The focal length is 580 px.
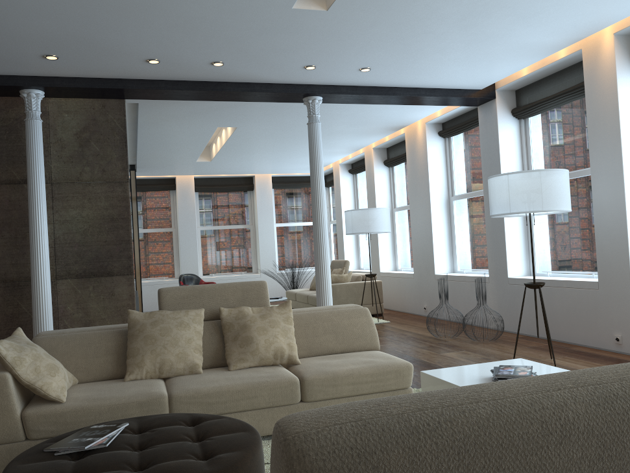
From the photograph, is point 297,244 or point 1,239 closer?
point 1,239

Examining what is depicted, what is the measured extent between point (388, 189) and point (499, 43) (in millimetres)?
5501

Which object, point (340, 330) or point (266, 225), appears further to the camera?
point (266, 225)

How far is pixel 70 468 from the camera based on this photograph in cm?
222

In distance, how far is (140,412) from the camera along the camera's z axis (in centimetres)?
323

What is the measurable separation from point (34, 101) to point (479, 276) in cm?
571

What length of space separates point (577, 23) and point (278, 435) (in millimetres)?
5393

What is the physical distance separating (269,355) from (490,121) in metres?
4.83

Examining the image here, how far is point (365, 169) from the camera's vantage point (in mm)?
11156

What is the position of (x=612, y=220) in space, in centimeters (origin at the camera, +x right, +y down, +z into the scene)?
(284, -15, 551)

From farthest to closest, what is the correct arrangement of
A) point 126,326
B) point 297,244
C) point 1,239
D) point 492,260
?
point 297,244
point 492,260
point 1,239
point 126,326

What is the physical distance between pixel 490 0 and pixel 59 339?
3989 mm

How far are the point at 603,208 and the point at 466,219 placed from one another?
294 centimetres

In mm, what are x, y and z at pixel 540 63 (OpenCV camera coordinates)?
(2475, -1898, 6358)

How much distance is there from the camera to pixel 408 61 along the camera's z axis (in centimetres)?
582

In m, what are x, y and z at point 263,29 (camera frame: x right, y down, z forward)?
(-0.42, -1.71, 4.77)

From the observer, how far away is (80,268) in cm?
602

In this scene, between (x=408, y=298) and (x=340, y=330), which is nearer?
(x=340, y=330)

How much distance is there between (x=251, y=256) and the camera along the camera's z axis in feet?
45.2

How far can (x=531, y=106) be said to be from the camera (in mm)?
6816

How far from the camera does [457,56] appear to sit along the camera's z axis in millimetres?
5753

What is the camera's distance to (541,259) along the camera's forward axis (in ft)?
22.9

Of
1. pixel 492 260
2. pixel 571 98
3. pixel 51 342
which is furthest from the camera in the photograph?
pixel 492 260
